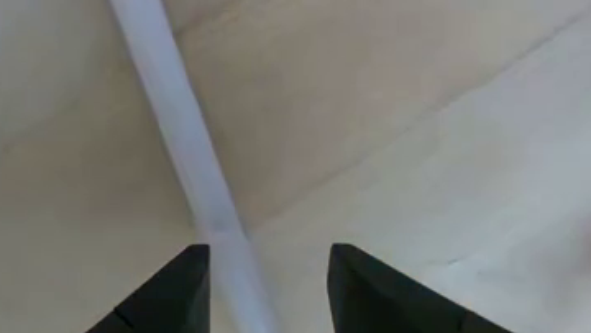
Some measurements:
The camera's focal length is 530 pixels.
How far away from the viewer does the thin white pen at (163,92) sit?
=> 11.1 cm
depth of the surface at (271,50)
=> 11.5 cm
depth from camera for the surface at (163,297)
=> 7.6 cm
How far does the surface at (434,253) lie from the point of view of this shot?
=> 14.5 cm
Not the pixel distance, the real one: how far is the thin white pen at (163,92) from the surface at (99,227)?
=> 3.4 cm
